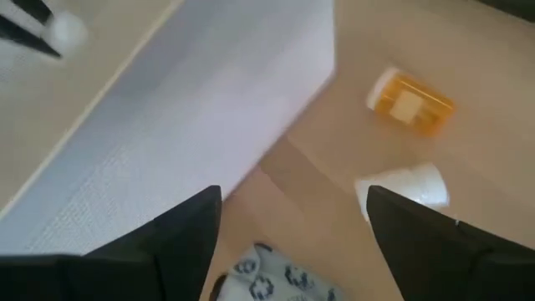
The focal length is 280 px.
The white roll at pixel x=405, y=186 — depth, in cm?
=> 24 cm.
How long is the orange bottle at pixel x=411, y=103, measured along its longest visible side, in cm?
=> 7 cm.
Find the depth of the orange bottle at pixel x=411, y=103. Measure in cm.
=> 26 cm.
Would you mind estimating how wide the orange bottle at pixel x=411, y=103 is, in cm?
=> 4 cm.
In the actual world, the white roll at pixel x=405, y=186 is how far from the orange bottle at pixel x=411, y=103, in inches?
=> 3 in.
